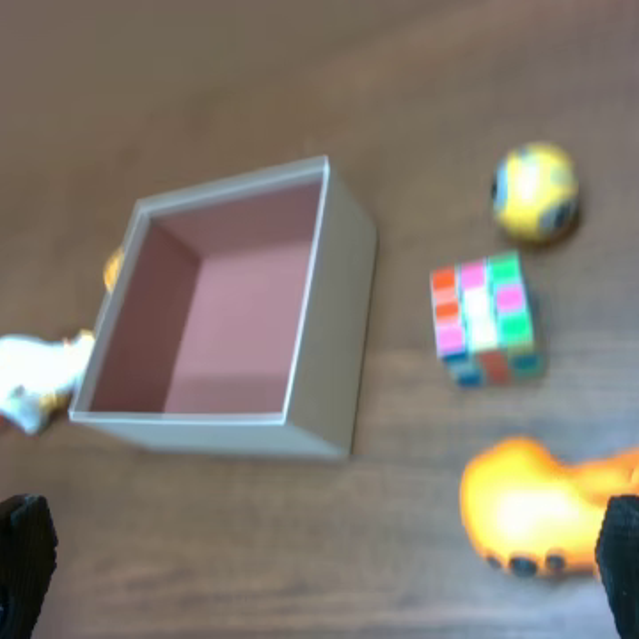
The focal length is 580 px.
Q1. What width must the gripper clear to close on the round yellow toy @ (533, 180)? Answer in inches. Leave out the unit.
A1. 2.1

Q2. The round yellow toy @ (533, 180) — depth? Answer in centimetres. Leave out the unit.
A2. 36.7

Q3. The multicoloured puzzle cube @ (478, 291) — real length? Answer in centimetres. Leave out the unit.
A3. 7.8

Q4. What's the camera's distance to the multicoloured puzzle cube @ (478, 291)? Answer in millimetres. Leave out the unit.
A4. 350

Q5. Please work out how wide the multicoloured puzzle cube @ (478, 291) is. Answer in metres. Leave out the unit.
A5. 0.056

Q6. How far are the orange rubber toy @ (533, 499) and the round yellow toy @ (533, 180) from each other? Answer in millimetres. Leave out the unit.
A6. 199

